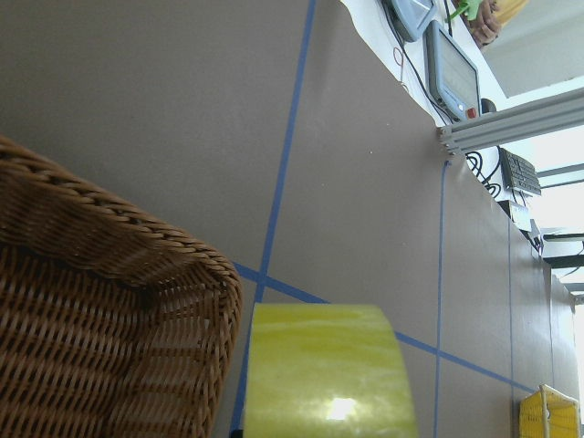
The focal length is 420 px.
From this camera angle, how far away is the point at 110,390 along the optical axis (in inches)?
10.93

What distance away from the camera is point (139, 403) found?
0.914 feet

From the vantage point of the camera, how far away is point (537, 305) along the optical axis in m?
1.128

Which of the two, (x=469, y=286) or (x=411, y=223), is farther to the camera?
(x=469, y=286)

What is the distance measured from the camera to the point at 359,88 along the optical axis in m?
0.568

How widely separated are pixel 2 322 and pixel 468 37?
1321 millimetres

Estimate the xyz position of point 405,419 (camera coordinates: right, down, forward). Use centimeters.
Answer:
(3.3, 5.8, 12.4)

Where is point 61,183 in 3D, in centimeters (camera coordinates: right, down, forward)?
(-11.9, -1.9, 21.8)

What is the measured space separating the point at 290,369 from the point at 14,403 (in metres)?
0.198

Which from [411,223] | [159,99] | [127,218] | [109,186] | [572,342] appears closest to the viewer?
[127,218]

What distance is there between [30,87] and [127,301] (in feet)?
0.500

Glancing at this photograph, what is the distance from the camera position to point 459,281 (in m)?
0.756

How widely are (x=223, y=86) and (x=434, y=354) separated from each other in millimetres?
509

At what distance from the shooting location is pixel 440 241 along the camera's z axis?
71.1cm

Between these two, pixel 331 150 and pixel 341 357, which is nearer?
pixel 341 357

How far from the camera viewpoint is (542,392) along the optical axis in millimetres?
929

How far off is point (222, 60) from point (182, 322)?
0.240 m

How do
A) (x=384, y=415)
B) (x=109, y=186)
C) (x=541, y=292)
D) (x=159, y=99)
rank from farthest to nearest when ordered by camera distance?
(x=541, y=292), (x=159, y=99), (x=109, y=186), (x=384, y=415)

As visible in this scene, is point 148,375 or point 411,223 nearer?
point 148,375

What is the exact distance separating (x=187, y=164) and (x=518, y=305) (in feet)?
3.095

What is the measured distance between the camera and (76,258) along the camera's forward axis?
10.41 inches

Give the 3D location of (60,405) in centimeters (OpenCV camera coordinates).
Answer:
(-13.9, 11.1, 25.4)

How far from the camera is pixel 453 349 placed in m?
0.707
